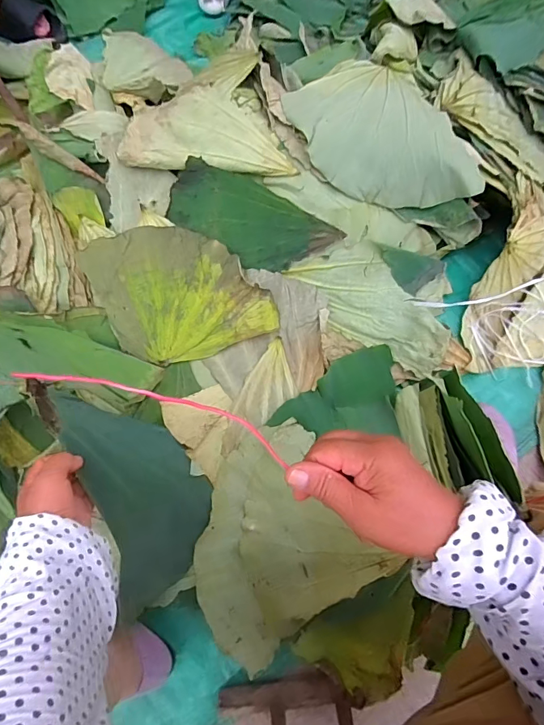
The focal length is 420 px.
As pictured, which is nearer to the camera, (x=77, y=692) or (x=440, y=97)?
(x=77, y=692)

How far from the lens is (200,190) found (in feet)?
2.548

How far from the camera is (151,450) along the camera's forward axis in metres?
0.609

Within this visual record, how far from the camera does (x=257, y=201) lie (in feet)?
2.554

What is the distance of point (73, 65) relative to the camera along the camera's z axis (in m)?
0.793

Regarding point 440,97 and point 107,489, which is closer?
point 107,489

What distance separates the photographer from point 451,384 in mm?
756

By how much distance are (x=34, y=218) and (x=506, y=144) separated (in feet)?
3.183

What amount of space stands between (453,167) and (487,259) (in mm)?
262

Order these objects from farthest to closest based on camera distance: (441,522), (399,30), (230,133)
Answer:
1. (399,30)
2. (230,133)
3. (441,522)

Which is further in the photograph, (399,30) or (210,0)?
(210,0)

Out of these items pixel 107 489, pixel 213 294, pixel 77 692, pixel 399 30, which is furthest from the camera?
pixel 399 30

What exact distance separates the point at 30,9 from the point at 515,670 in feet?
5.465

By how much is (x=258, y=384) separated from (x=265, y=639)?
0.419m

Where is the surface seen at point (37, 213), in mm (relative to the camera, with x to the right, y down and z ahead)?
(-450, -286, 802)

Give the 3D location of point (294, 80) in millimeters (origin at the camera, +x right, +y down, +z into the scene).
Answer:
(47, -593, 878)

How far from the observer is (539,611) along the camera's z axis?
0.883 ft

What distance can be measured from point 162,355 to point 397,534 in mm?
592

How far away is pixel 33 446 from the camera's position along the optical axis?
74.3cm

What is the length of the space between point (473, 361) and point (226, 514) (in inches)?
22.31

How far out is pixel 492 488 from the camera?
304 millimetres

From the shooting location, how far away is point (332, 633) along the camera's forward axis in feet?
2.162

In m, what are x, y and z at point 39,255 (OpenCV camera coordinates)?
(-0.442, -0.203, 0.792)
